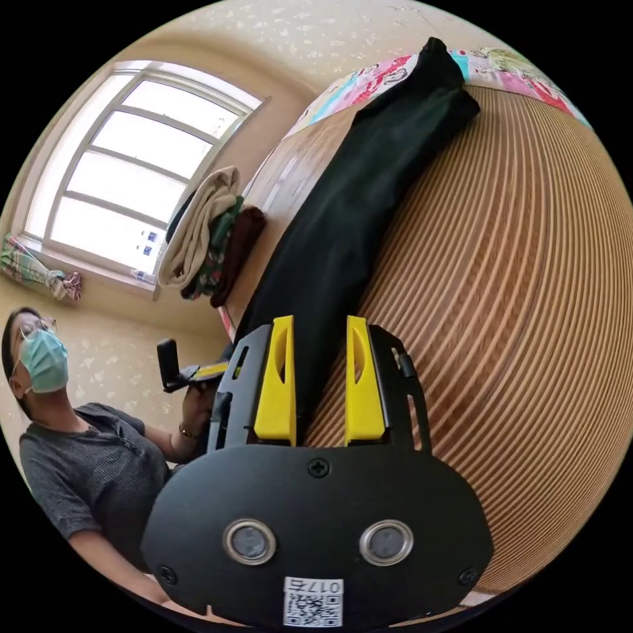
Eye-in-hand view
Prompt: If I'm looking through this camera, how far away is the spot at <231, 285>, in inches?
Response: 18.4 inches.

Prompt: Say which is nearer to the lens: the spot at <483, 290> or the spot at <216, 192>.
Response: The spot at <483, 290>.

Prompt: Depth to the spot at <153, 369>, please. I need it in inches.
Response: 33.0 inches.

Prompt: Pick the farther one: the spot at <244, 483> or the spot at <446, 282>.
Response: The spot at <446, 282>.

